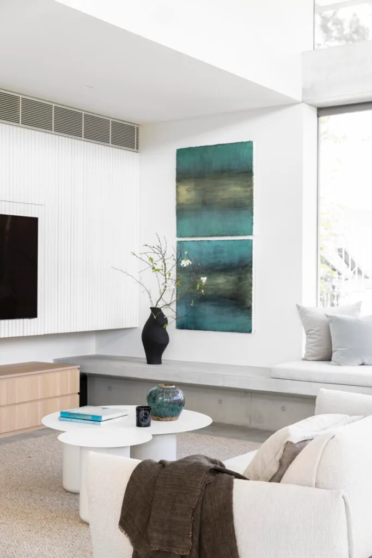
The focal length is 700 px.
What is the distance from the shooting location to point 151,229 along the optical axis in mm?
7035

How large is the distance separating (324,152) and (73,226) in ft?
7.91

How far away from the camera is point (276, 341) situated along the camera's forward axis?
6.23 metres

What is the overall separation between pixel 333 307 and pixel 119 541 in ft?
13.3

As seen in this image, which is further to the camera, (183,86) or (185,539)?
(183,86)

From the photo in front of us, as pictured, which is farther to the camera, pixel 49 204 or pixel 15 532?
pixel 49 204

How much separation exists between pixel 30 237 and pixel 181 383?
184 centimetres

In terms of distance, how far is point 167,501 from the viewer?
7.04 ft

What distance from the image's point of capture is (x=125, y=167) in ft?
22.9

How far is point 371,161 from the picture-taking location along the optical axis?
6.12 m

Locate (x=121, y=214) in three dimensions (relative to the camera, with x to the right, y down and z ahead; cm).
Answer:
(-64, -64, 696)

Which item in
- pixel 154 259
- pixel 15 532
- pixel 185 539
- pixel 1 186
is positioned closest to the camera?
pixel 185 539

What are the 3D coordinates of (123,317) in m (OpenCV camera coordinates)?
(-0.62, 0.39, 7.00)

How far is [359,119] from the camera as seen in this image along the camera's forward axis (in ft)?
20.2

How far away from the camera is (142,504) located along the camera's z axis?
219cm

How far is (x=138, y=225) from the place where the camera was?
7121mm

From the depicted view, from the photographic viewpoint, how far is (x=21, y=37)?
452 cm

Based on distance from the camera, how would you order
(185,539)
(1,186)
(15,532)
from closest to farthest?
(185,539) < (15,532) < (1,186)

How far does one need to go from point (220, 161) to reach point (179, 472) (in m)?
4.68

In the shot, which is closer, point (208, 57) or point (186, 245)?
point (208, 57)

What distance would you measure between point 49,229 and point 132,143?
4.57ft

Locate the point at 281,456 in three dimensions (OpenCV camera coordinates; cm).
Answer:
(31, 58, 228)

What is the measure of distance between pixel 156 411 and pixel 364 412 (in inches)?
52.0
